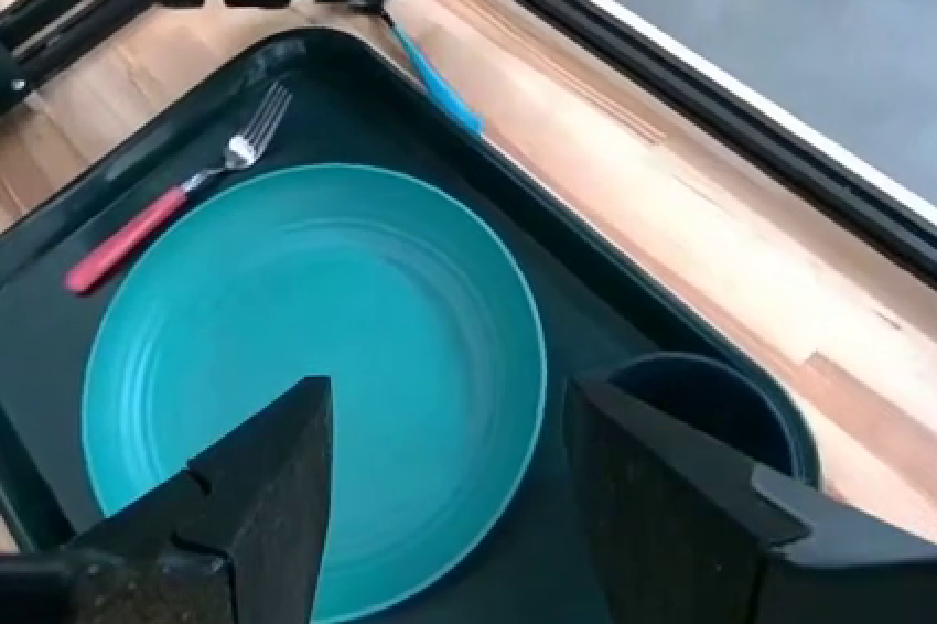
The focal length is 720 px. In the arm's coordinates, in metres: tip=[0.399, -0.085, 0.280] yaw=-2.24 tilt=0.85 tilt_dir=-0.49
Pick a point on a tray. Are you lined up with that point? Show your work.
Tray: pixel (510, 618)
Spot straight below the gripper: (516, 571)
Error right in the image ≈ -0.005 m
Error up in the image ≈ -0.022 m
Image right, in the arm's axes = (cos(yaw), sin(yaw)) = (cos(-2.24), sin(-2.24)) = (-0.620, -0.784)
Image up, in the arm's axes = (-sin(yaw), cos(yaw)) = (0.784, -0.620)
Move = error right * image right + error up * image up = -0.005 * (-0.620, -0.784) + (-0.022) * (0.784, -0.620) = (-0.014, 0.018) m
Target = tip + move = (0.399, -0.085) + (-0.014, 0.018) = (0.385, -0.067) m
Distance to move = sqrt((-0.014)^2 + 0.018^2) = 0.023 m
Lined up (within 0.02 m)? 0.023 >= 0.02, so no
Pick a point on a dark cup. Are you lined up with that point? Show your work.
Dark cup: pixel (691, 386)
Spot straight below the gripper: (516, 571)
Error right in the image ≈ 0.083 m
Error up in the image ≈ 0.068 m
Image right, in the arm's axes = (cos(yaw), sin(yaw)) = (cos(-2.24), sin(-2.24)) = (-0.620, -0.784)
Image up, in the arm's axes = (-sin(yaw), cos(yaw)) = (0.784, -0.620)
Move = error right * image right + error up * image up = 0.083 * (-0.620, -0.784) + 0.068 * (0.784, -0.620) = (0.002, -0.107) m
Target = tip + move = (0.399, -0.085) + (0.002, -0.107) = (0.401, -0.192) m
Distance to move = sqrt(0.002^2 + (-0.107)^2) = 0.107 m
Lined up (within 0.02 m)? 0.107 >= 0.02, so no
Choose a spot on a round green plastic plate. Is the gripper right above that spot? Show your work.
Round green plastic plate: pixel (334, 276)
Spot straight below the gripper: (516, 571)
Error right in the image ≈ -0.097 m
Error up in the image ≈ 0.168 m
Image right, in the arm's axes = (cos(yaw), sin(yaw)) = (cos(-2.24), sin(-2.24)) = (-0.620, -0.784)
Image up, in the arm's axes = (-sin(yaw), cos(yaw)) = (0.784, -0.620)
Move = error right * image right + error up * image up = -0.097 * (-0.620, -0.784) + 0.168 * (0.784, -0.620) = (0.192, -0.028) m
Target = tip + move = (0.399, -0.085) + (0.192, -0.028) = (0.591, -0.113) m
Distance to move = sqrt(0.192^2 + (-0.028)^2) = 0.194 m
Lined up (within 0.02 m)? 0.194 >= 0.02, so no
